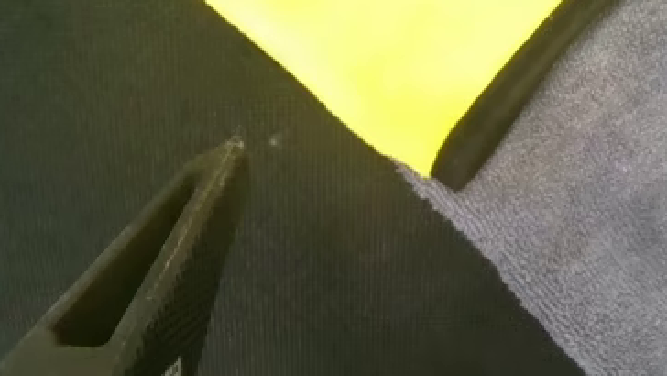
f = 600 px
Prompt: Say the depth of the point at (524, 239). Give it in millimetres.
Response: It's 175 mm away.

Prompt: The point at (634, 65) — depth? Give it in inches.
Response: Looks like 6.3 in.

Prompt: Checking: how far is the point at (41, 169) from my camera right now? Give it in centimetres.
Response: About 19.9 cm from the camera.

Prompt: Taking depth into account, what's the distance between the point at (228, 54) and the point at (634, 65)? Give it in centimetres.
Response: Roughly 11.8 cm in a straight line.

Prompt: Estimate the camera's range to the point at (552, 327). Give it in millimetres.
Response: That's 184 mm.

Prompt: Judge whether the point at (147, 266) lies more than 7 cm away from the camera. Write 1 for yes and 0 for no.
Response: 1

